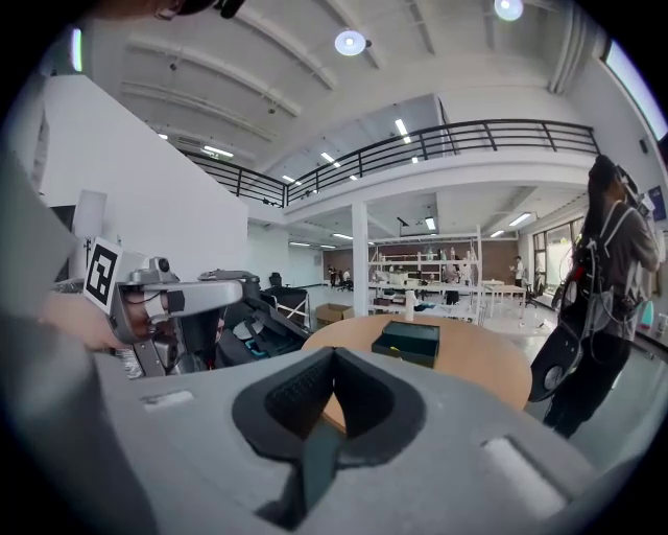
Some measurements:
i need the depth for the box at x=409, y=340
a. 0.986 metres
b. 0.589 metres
b
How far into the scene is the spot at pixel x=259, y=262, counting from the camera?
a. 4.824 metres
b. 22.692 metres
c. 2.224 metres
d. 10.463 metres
a
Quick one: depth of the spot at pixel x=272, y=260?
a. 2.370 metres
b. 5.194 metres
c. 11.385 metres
b
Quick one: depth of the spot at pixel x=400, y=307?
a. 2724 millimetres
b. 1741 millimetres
a
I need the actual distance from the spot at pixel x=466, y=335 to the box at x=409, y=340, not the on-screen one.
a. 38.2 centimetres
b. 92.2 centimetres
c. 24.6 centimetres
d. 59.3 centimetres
a
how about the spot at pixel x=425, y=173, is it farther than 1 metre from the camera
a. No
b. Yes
b
